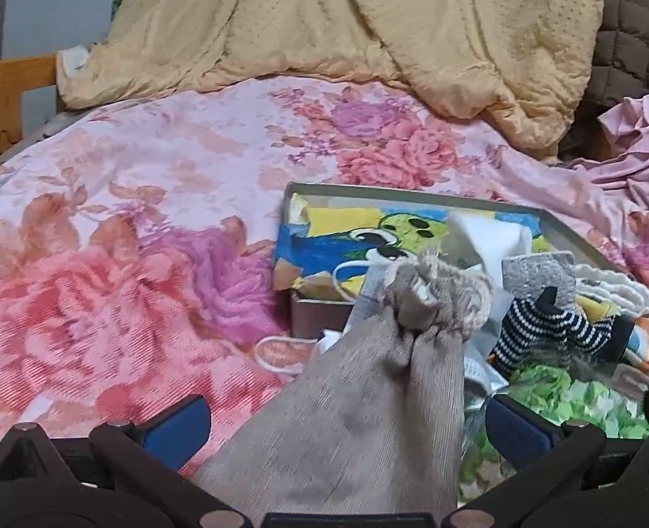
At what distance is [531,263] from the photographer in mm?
261

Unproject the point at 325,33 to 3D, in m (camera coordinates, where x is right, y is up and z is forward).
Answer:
(-0.004, 0.479, 0.795)

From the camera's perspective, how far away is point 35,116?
557 millimetres

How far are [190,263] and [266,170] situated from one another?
30.2 centimetres

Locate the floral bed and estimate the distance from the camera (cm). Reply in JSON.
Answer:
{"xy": [116, 243], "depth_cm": 28.6}

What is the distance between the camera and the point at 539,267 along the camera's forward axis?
25.9 centimetres

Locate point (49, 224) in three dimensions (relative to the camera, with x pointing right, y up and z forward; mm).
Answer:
(-194, 31, 256)

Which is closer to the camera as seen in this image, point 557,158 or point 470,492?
point 470,492

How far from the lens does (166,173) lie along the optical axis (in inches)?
16.98

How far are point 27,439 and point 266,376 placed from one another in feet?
0.527

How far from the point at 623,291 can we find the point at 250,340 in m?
0.280

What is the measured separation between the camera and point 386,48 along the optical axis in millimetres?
807

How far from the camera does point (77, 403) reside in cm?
15.0

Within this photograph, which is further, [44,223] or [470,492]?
[44,223]

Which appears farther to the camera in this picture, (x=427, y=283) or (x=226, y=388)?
(x=226, y=388)

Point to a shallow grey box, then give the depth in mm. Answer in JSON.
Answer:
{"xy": [308, 310], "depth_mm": 278}

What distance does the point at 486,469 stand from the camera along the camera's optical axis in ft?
0.563

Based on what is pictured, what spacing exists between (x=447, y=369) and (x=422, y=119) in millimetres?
673

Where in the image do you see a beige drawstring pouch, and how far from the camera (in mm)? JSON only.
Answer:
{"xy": [371, 417], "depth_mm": 164}

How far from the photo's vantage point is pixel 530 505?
5.9 cm
